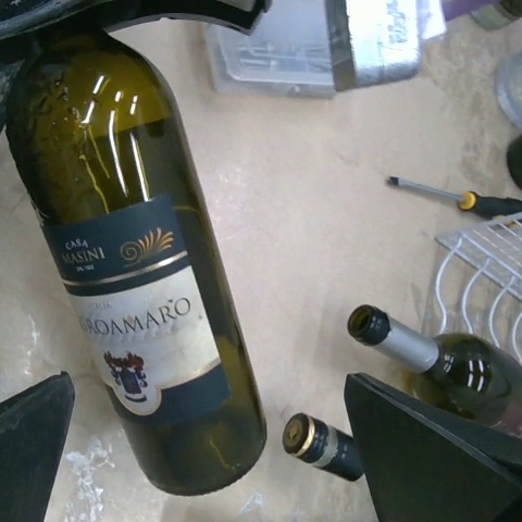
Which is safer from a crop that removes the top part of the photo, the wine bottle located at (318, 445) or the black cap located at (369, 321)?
The wine bottle
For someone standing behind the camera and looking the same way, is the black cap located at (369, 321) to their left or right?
Right
